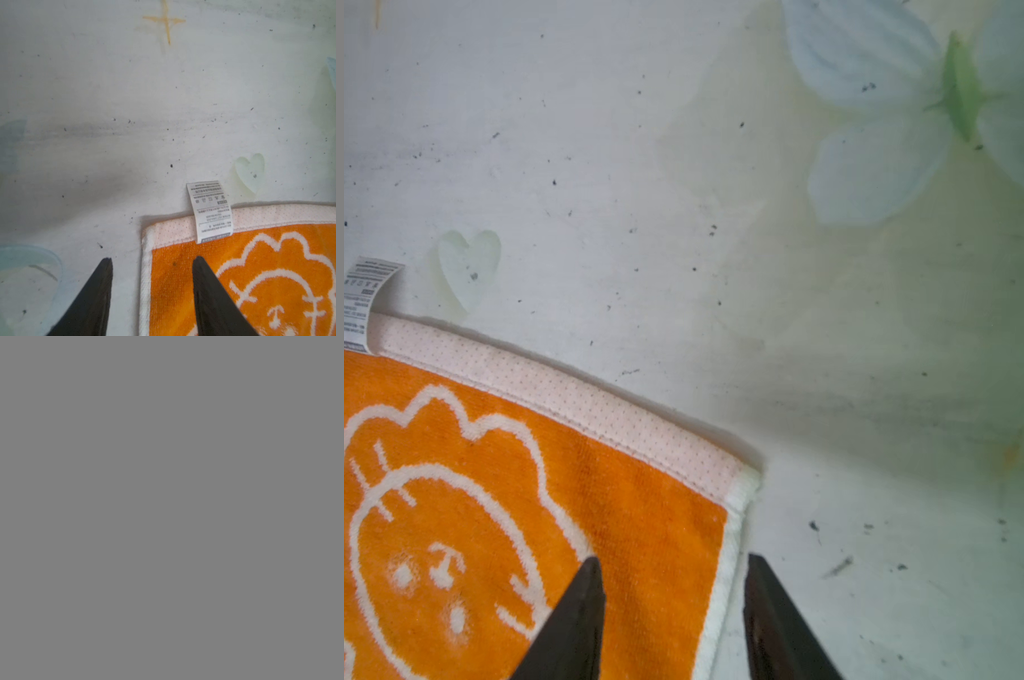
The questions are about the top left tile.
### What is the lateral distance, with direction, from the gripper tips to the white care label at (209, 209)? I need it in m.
0.047 meters right

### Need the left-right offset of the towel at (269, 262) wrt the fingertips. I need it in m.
0.106 meters right

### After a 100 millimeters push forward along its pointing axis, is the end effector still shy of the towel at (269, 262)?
no

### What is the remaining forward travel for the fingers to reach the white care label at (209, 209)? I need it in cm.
5.7 centimeters

